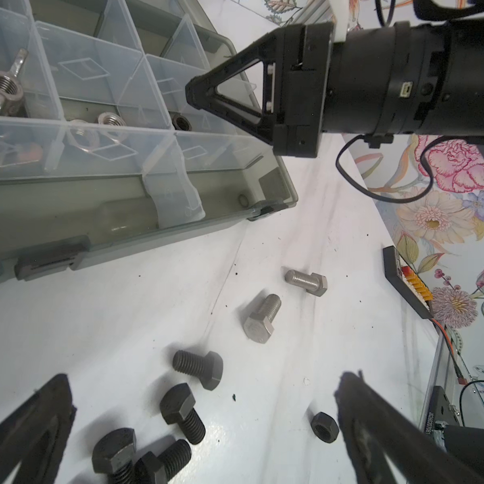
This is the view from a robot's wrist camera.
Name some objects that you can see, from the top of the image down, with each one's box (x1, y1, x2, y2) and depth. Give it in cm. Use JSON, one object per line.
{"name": "black terminal block", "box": [185, 23, 334, 158], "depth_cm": 15.7}
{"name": "silver metal nut", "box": [67, 119, 100, 152], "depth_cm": 15.7}
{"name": "silver hex bolt", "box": [285, 270, 328, 296], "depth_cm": 31.4}
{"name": "silver hex bolt", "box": [243, 294, 282, 344], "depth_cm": 23.8}
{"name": "black hex bolt", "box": [172, 350, 223, 390], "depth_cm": 19.6}
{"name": "black hex bolt", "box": [160, 383, 206, 445], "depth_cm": 17.2}
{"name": "black hex nut", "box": [311, 412, 340, 443], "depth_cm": 25.6}
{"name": "black hex bolt", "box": [92, 428, 136, 484], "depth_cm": 14.0}
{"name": "black hex bolt", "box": [135, 439, 192, 484], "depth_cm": 15.1}

